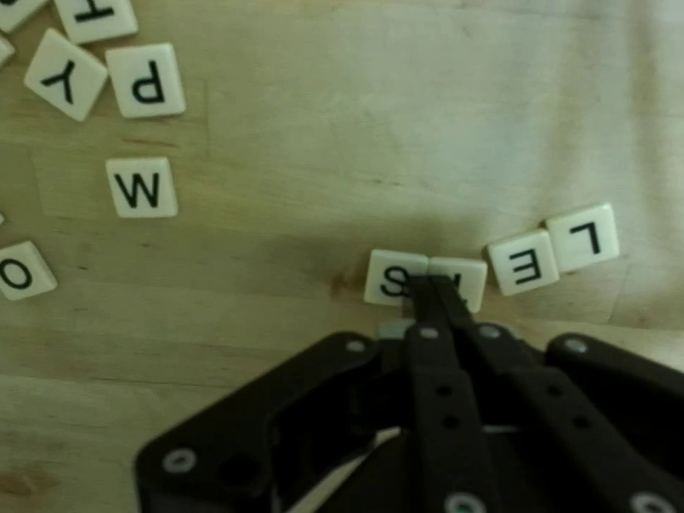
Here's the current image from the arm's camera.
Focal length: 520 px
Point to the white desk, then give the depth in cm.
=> I don't see a white desk.
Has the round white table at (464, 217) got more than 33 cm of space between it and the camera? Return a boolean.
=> I'd need a view that shows the round white table, and this one doesn't.
what depth is the desk at (298, 157) at
Reply in plain English.
=> The depth of the desk at (298, 157) is 15.8 cm.
How much distance separates the camera from the spot at (399, 222)? Reply in plain English.
=> From where the picture was taken, the spot at (399, 222) is about 16.6 cm away.
